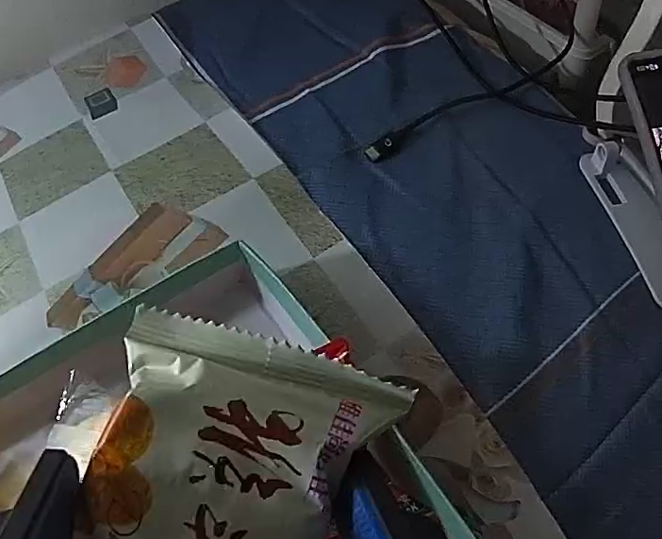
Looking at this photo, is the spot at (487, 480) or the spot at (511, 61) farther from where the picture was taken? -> the spot at (511, 61)
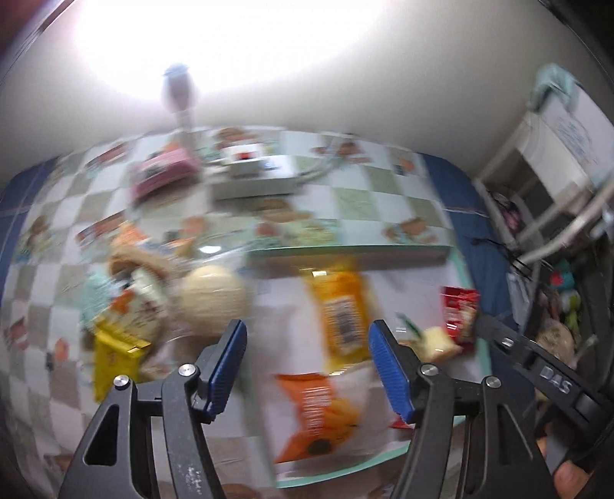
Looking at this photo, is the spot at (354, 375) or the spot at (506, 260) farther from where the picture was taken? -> the spot at (506, 260)
